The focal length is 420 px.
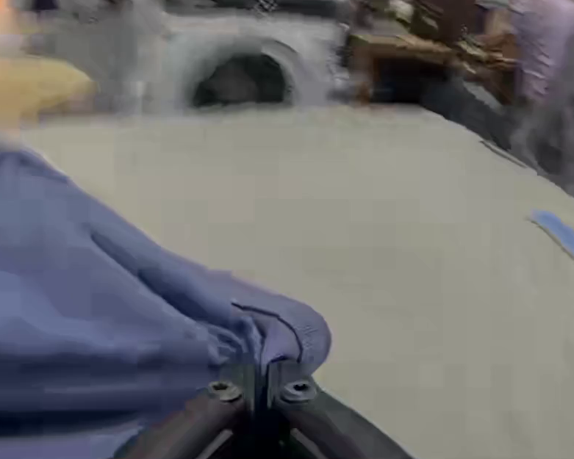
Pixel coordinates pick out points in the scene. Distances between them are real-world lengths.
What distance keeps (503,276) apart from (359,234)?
21.8 cm

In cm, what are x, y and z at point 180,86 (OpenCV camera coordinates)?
(-30.6, -41.1, 112.9)

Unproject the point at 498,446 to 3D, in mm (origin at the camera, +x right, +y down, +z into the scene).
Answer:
(199, 208, 334)

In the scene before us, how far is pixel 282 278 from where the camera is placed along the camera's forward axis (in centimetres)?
48.6

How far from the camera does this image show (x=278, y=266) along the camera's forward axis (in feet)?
1.657

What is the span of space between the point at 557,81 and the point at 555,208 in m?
0.488

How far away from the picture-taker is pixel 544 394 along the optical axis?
1.268 ft

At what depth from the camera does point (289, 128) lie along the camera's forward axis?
889 millimetres

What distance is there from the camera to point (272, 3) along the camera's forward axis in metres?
1.065

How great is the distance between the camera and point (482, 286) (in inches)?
20.77

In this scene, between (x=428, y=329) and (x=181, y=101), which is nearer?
(x=428, y=329)

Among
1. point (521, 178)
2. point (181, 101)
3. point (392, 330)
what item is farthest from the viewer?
point (181, 101)

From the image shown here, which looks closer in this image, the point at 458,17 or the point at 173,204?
the point at 173,204

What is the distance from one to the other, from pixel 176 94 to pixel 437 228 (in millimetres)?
848

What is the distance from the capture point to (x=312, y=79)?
127.4 cm

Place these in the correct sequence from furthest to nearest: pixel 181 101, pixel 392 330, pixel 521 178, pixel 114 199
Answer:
pixel 181 101, pixel 521 178, pixel 114 199, pixel 392 330

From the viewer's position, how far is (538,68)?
115.6 cm

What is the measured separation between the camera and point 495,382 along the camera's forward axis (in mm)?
398

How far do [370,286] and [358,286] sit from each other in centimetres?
1.6

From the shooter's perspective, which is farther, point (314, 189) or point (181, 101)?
point (181, 101)

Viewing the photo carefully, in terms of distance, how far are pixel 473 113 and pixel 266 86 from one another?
719mm

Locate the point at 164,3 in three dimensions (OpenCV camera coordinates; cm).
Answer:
(-32.1, -59.4, 96.2)

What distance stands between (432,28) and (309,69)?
47.4cm
